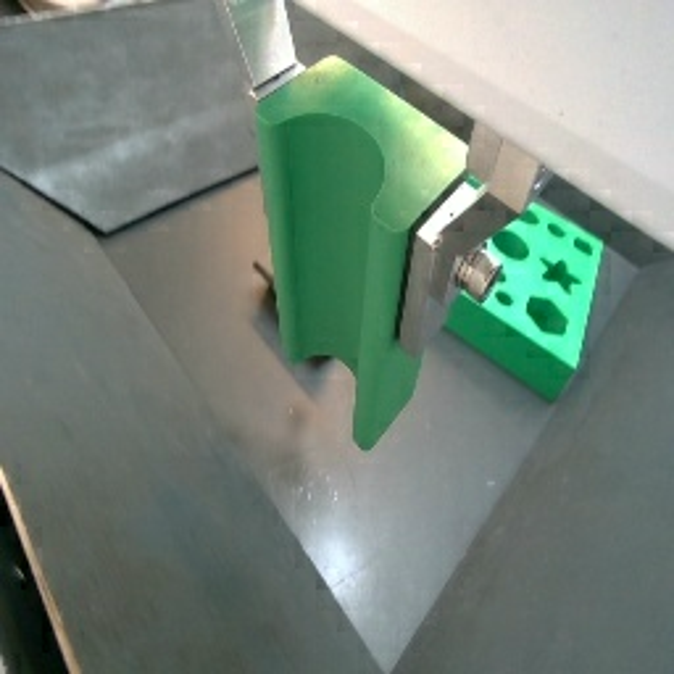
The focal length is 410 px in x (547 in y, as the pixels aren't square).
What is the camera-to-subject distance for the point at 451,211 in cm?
10.4

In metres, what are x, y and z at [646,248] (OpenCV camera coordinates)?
(0.501, -0.105, 0.643)

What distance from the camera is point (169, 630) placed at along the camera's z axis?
8.43 inches

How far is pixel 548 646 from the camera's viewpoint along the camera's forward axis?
0.268 meters

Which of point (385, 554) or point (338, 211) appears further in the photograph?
point (385, 554)

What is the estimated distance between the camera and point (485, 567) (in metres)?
0.345

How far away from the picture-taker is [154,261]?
0.522m

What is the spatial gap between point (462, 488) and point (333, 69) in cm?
35.3

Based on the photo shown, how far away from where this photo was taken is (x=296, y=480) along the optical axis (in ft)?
1.290

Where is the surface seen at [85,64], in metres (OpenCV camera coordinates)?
(-0.313, -0.263, 0.523)

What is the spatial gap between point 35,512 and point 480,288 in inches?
9.02

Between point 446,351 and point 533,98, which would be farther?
point 446,351

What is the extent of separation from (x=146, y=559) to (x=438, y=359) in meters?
0.364

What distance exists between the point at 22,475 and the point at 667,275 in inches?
29.98

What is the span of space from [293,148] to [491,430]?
15.41 inches

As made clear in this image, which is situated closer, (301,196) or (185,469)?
(301,196)

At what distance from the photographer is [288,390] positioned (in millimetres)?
447

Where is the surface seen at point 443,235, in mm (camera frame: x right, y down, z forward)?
(28, -19, 102)

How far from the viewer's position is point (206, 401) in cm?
42.5

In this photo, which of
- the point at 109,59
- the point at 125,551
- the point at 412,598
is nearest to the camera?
the point at 125,551

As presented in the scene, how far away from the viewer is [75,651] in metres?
0.178

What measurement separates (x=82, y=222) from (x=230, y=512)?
1.233ft

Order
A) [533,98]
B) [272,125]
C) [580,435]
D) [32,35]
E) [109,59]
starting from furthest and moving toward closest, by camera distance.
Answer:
[109,59] > [32,35] > [580,435] > [272,125] > [533,98]
